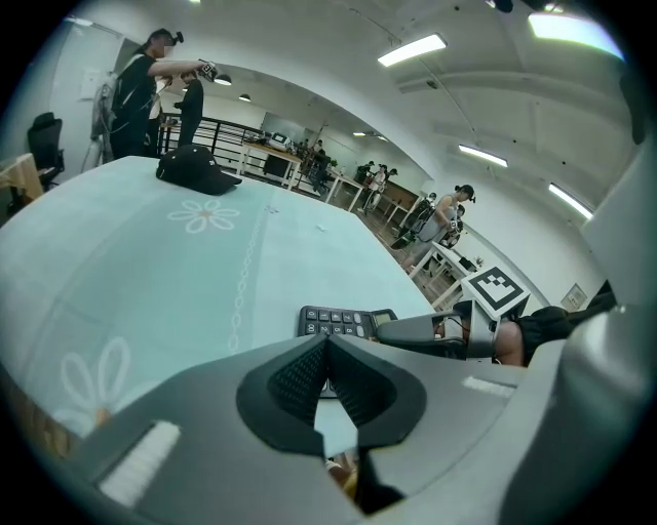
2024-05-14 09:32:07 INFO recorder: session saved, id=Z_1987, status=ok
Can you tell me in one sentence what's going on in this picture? A wide-angle view over a gripper shows a table with a pale flowered cloth, a black cap and a calculator on it, in a large white room where several people are standing around other tables.
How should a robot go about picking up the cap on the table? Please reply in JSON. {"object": "black cap", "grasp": "pinch the edge of the brim", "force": "gentle", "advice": "lift slowly so the soft crown is not crushed"}
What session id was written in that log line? Z_1987
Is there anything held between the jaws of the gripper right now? No, the gripper's dark jaws don't appear to be holding anything.
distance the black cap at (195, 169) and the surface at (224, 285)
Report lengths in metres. 0.4 metres.
